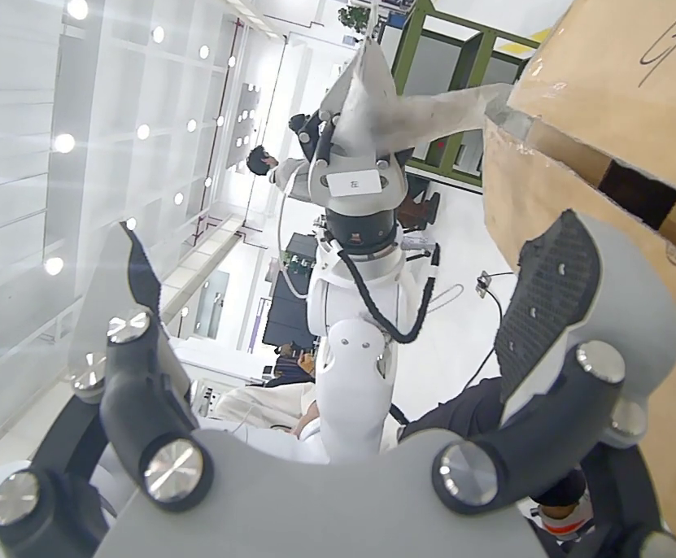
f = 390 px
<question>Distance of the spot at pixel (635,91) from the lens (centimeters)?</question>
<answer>20.1 centimeters</answer>
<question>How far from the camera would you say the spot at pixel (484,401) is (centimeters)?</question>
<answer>83.4 centimeters</answer>
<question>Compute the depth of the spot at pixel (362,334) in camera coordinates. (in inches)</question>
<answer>14.3 inches</answer>
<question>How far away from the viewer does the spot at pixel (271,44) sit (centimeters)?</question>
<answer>563.3 centimeters</answer>
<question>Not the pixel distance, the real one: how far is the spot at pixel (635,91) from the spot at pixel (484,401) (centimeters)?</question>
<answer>73.4 centimeters</answer>
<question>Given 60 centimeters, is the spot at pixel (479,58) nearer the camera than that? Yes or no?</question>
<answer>No</answer>
